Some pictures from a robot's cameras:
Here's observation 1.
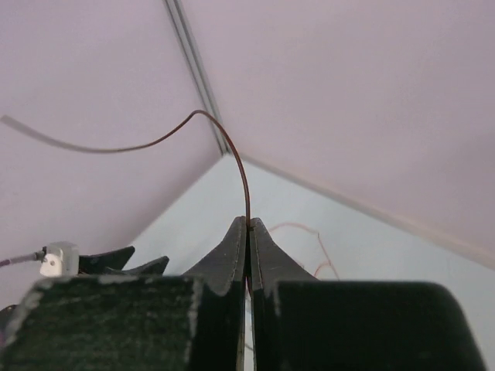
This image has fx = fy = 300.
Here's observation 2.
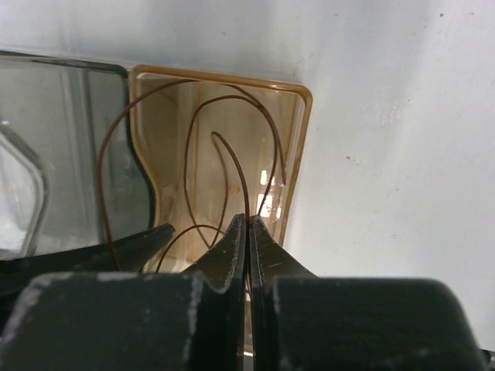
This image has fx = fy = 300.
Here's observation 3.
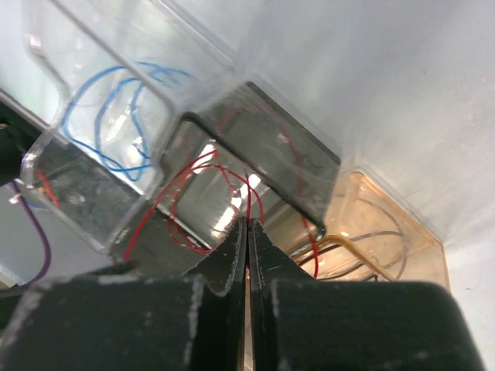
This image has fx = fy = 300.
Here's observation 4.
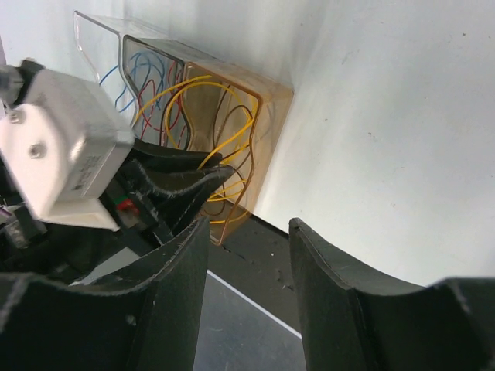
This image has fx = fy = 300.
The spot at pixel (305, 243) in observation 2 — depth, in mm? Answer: 226
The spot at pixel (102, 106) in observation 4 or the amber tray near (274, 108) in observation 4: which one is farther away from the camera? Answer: amber tray near (274, 108) in observation 4
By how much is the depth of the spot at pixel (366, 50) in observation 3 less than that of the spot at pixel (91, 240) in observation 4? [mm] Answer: 43
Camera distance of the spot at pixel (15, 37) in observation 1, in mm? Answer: 510
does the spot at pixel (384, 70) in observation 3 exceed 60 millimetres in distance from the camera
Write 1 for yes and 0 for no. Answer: 1
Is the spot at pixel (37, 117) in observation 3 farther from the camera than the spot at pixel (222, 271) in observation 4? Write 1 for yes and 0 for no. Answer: 0
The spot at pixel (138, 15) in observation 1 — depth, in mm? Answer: 645
